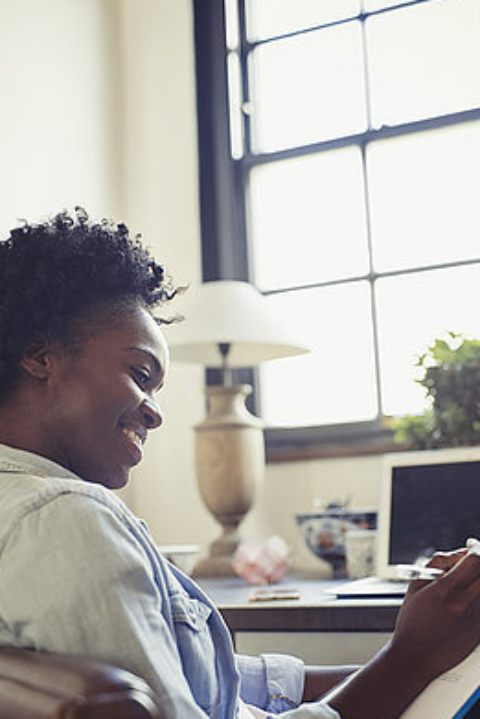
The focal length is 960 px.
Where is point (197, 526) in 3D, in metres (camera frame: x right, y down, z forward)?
(-0.11, 0.46, 2.60)

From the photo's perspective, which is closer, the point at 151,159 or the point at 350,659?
the point at 350,659

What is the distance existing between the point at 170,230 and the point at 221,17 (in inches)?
25.9

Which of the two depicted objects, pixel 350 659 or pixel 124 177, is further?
pixel 124 177

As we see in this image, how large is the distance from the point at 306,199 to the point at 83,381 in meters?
1.78

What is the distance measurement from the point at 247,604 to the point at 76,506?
82cm

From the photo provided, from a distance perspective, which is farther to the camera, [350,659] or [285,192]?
[285,192]

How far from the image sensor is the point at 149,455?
271 cm

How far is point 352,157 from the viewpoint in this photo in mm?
2679

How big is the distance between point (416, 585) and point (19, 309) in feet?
1.76

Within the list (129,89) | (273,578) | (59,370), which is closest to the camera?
(59,370)

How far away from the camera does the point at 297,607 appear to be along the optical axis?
1498 mm

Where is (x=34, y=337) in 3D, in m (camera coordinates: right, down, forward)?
(-0.23, -0.02, 1.07)

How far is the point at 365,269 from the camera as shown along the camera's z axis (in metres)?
2.60

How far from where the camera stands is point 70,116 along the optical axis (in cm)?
269

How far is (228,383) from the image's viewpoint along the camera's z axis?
2.32 metres

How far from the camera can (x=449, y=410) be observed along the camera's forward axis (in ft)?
6.45

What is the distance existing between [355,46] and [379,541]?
1525 mm

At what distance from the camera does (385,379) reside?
252 cm

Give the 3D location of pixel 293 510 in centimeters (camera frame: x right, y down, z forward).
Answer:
(14, 39, 250)

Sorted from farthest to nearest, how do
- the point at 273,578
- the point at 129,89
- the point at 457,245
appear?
the point at 129,89
the point at 457,245
the point at 273,578

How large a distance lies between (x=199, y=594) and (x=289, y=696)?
11.8 inches

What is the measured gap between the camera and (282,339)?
221 cm
